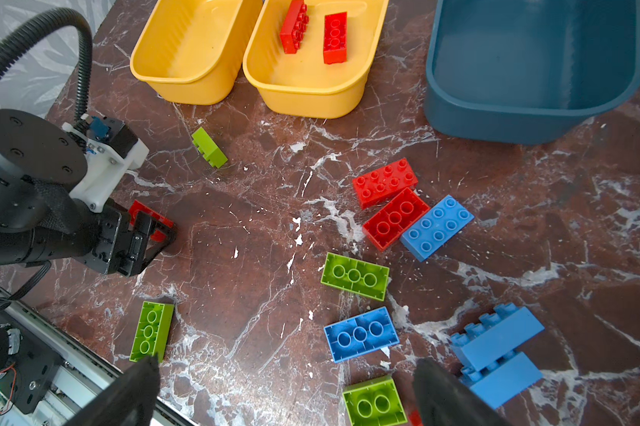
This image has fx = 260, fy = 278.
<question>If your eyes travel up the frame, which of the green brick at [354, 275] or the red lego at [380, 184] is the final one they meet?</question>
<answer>the red lego</answer>
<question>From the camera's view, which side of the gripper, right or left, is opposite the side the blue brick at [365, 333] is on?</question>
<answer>left</answer>
